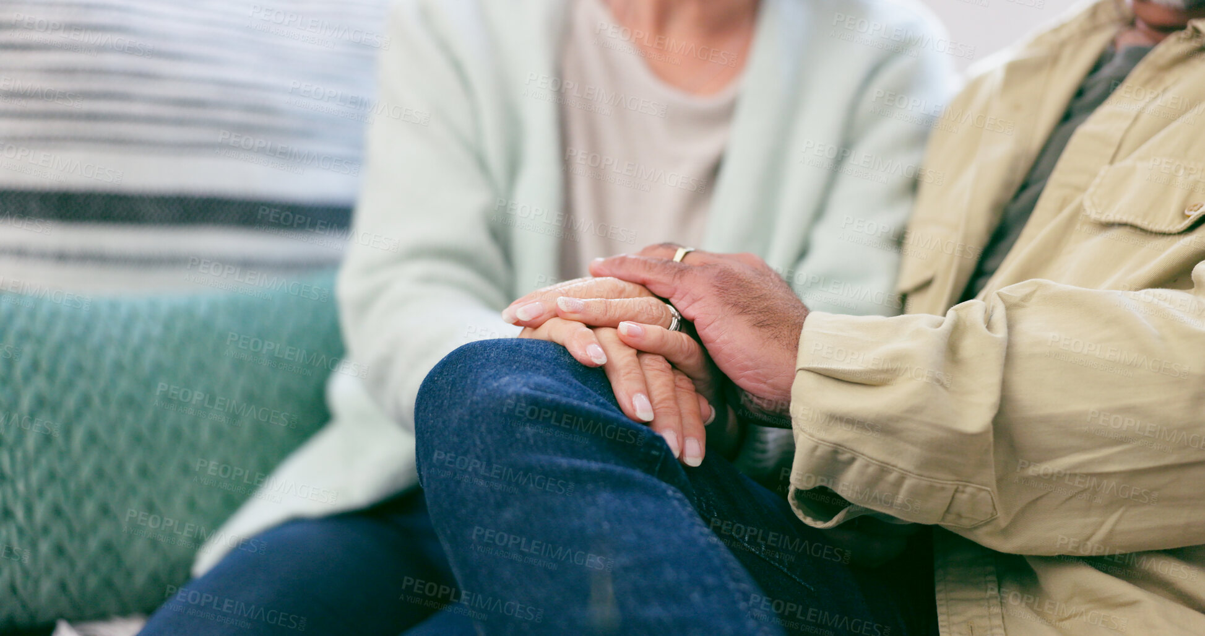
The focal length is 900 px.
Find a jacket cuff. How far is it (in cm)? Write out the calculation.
Location: (853, 454)
Opposite edges: (805, 321), (911, 521)
Apparent size = √((911 − 805)² + (521 − 321)²) = 226 px
Physical size ≈ 13.0 cm
Distance = focal length × physical size / apparent size = 900 × 13.0 / 226 = 51.8 cm
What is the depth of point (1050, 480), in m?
0.507
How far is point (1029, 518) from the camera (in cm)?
51.6
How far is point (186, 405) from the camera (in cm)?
75.9
